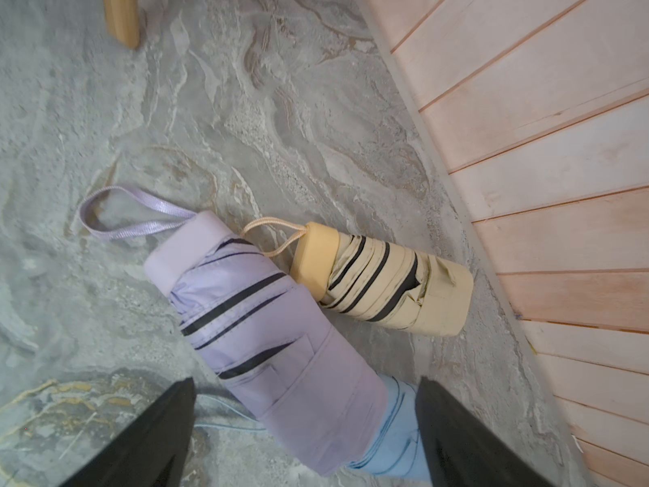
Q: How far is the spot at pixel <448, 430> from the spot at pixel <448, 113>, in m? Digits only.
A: 0.303
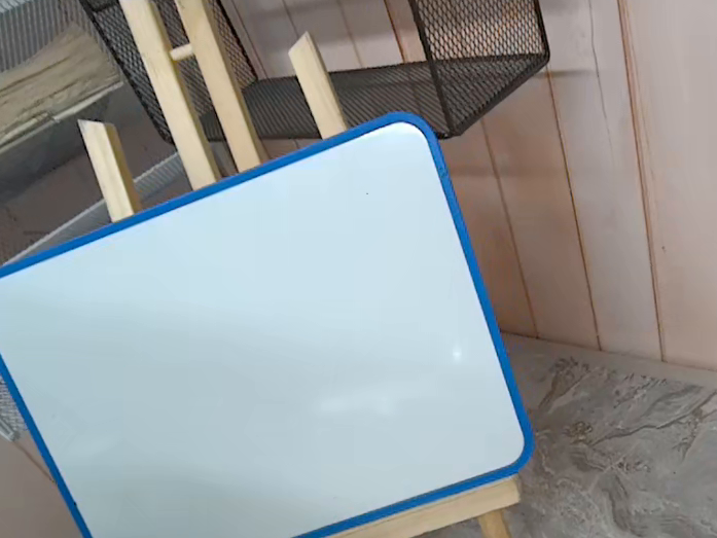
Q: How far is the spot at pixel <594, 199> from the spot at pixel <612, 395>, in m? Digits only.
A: 0.154
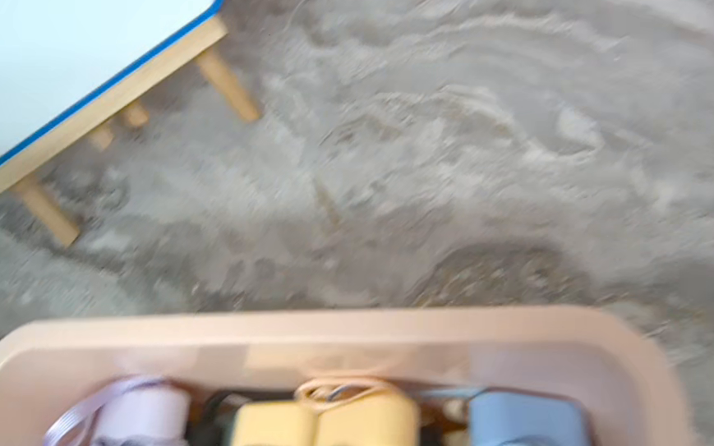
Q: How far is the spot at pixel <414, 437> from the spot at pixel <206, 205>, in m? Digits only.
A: 0.270
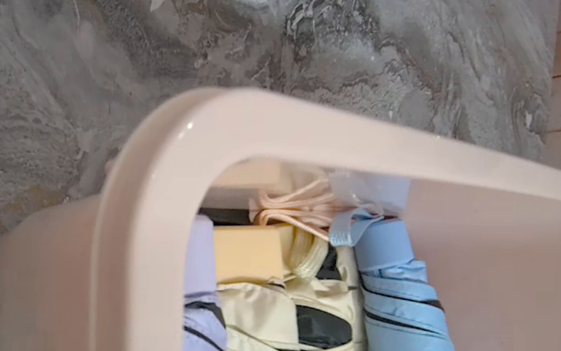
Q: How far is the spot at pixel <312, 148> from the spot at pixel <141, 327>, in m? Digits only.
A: 0.052
